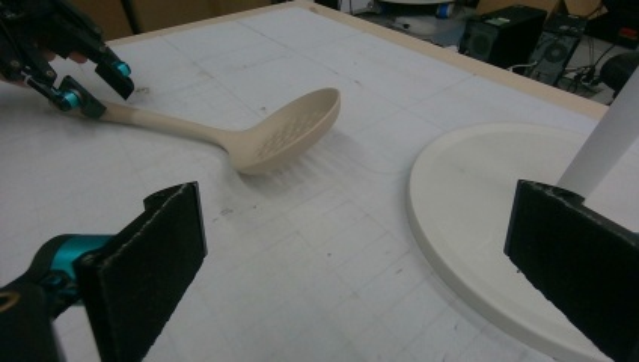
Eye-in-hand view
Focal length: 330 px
Question: How far back from the lens is the spoon at column 279, row 134?
Answer: About 290mm.

Question: Identify whichever of the surface at column 611, row 29 and the surface at column 492, row 189 lies farther from the camera.
Answer: The farther one is the surface at column 611, row 29.

Question: How far away from the viewer does the surface at column 253, row 156 sit?
Answer: The camera is 272mm from the surface at column 253, row 156.

Question: Is the separation between the surface at column 443, row 261 and the camera under 100mm?
Answer: No.

Question: is the surface at column 155, row 142 nearer to camera compared to the surface at column 229, row 311
Answer: No.

Question: How far away from the viewer does the surface at column 449, row 101 sit?
Answer: The camera is 349mm from the surface at column 449, row 101.

Question: Quick check: how far is the surface at column 449, row 101 from the surface at column 611, row 29?
Answer: Estimated: 2531mm.

